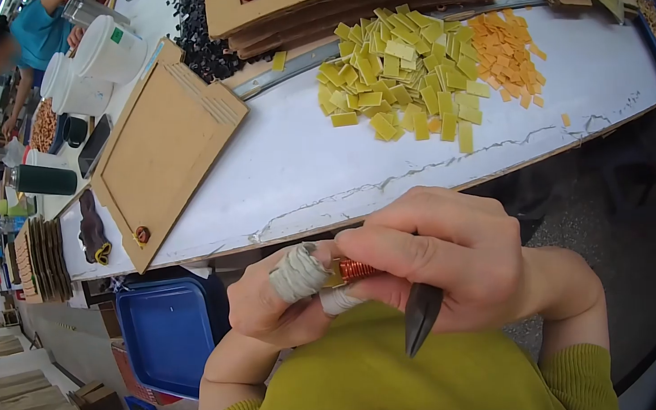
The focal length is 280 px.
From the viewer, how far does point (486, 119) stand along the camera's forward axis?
0.252m

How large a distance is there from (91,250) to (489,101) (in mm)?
759

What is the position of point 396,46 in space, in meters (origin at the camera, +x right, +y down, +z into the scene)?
(0.074, -0.155, 0.236)

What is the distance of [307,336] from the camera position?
167 millimetres

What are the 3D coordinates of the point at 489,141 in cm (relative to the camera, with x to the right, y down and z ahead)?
(17.6, -6.4, 25.3)

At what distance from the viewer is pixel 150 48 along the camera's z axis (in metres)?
0.380

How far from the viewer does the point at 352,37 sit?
0.258 meters

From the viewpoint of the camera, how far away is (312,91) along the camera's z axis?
0.997ft

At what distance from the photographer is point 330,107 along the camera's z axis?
29.0 cm

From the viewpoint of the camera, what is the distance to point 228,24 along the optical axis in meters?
0.230

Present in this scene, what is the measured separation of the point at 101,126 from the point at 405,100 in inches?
22.61

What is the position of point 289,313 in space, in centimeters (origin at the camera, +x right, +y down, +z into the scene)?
(-2.2, 6.9, 16.4)

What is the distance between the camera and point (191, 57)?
33.3 cm

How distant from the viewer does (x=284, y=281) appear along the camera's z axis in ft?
0.418

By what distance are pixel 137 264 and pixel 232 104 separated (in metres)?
0.326

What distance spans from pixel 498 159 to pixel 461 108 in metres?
0.067
